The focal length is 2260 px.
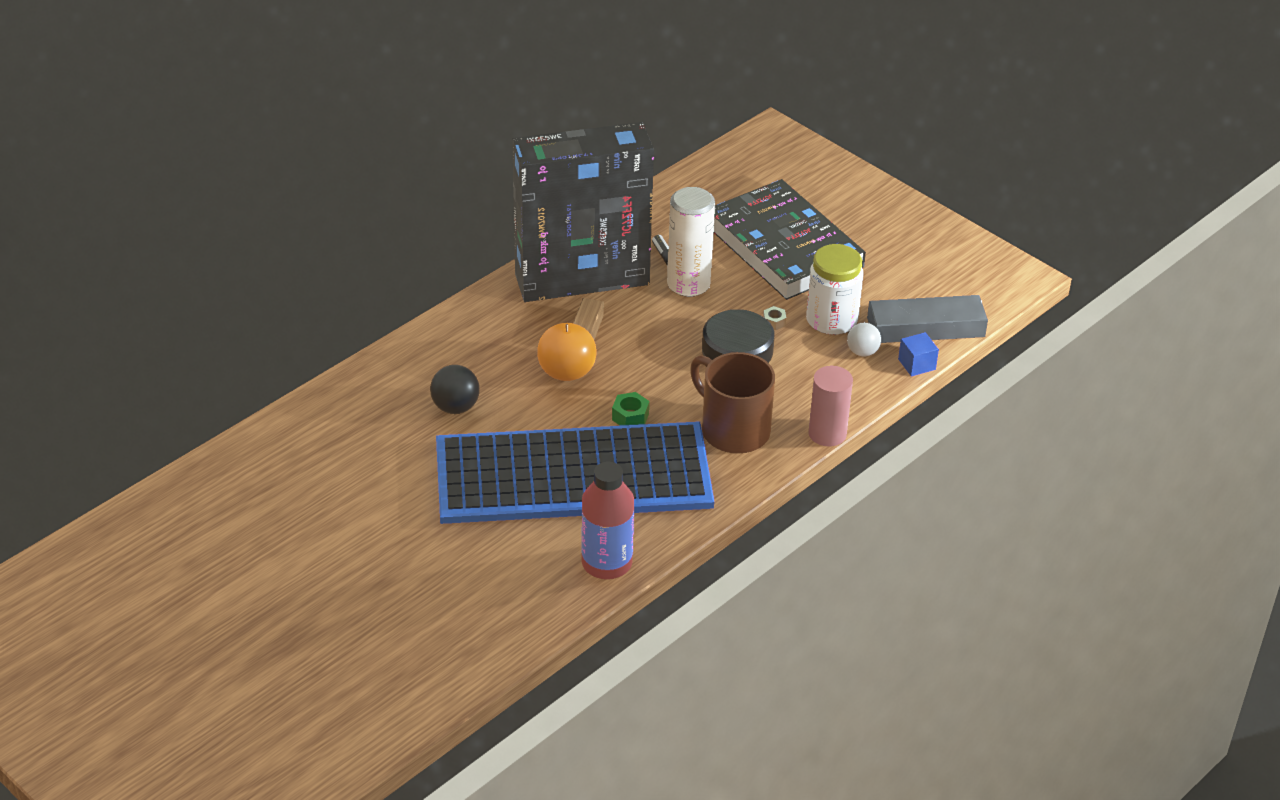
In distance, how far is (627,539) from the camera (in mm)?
2382

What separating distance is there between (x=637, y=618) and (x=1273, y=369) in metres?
1.111

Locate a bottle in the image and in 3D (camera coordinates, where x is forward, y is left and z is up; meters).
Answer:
[607, 523], at (2.351, 0.034, -0.129)

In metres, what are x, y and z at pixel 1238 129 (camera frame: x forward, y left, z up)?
(4.102, -1.088, 0.492)

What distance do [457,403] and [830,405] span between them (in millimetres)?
422

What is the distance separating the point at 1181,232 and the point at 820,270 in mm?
1424

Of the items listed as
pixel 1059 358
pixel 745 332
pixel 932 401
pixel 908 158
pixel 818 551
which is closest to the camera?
pixel 818 551

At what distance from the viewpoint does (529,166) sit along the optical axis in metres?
2.606

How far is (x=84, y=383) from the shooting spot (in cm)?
353.2

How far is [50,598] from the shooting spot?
2.371m

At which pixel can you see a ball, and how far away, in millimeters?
(864, 339), 2656 millimeters

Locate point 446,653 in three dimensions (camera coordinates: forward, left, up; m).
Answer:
(2.327, 0.200, -0.261)

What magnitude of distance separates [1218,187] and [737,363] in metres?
1.707

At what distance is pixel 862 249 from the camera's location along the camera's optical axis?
2792 millimetres

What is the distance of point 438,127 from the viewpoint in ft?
13.299

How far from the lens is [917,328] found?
2.691 metres

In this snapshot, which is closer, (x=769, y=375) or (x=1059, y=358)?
(x=1059, y=358)

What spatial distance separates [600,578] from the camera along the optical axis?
2.409 metres
